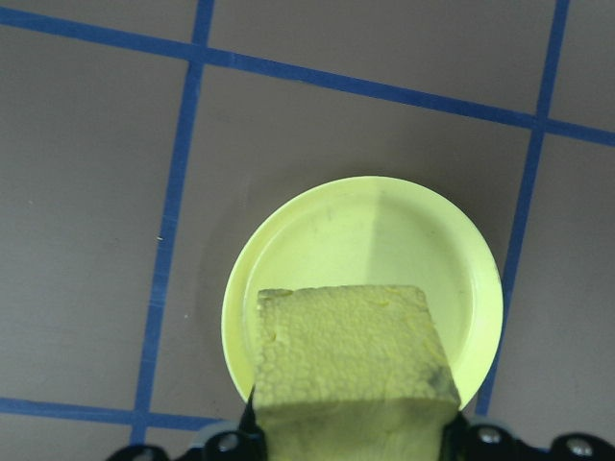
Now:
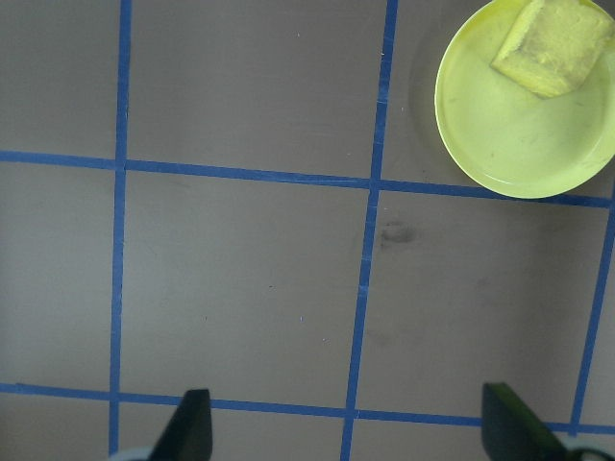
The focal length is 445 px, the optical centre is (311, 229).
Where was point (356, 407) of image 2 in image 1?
out of view
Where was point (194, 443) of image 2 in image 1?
on the gripper
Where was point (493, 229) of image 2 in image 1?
out of view
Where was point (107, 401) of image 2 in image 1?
out of view
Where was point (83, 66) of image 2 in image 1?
out of view
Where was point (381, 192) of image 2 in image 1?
[149, 429]
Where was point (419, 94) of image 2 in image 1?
[211, 297]
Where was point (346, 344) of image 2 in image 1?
out of view
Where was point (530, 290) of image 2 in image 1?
out of view
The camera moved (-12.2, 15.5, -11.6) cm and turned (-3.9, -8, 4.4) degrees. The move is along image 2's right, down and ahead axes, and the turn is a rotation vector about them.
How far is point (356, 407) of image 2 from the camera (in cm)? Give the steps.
Same point in image 1: out of view, so can't triangulate
Estimated depth ≈ 46.6 cm
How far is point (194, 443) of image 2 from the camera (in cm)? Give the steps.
Same point in image 1: it moves with the camera, so can't triangulate
Estimated depth ≈ 12.5 cm
